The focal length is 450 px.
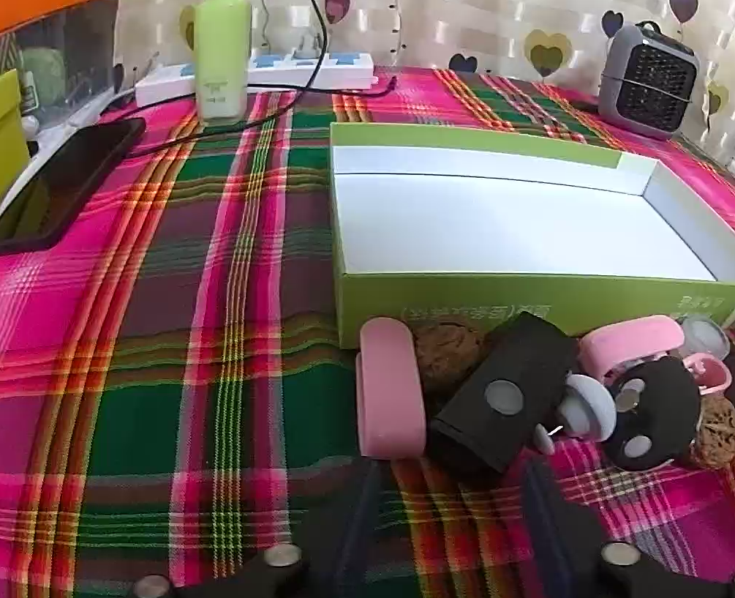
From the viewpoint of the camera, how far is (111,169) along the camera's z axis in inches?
11.22

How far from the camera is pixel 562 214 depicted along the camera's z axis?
26.1 cm

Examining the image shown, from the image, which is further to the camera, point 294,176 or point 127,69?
point 127,69

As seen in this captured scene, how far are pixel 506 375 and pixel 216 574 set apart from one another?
110 mm

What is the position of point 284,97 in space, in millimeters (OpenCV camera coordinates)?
(-87, -195, 404)

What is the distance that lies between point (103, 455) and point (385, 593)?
10.7cm

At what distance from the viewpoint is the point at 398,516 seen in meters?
0.12

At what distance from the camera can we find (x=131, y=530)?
11.5 cm

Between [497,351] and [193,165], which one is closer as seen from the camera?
[497,351]

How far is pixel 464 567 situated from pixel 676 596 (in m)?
0.07

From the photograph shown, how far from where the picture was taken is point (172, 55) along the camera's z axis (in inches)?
19.83

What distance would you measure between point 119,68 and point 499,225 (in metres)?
0.53

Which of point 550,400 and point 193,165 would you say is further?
point 193,165

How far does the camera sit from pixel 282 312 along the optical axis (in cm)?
18.4

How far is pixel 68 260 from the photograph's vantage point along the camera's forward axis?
212mm

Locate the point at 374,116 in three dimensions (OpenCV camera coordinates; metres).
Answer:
(0.001, -0.156, 0.363)

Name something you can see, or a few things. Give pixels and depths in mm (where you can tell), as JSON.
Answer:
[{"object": "pink case", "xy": [389, 396], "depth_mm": 132}, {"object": "grey heater", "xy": [651, 77], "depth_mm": 396}, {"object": "black pouch", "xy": [508, 400], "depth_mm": 131}, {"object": "phone", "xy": [62, 187]}, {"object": "power strip", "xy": [259, 74], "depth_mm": 409}, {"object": "green bottle", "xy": [223, 41], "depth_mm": 301}]

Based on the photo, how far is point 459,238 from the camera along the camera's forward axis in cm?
23.1
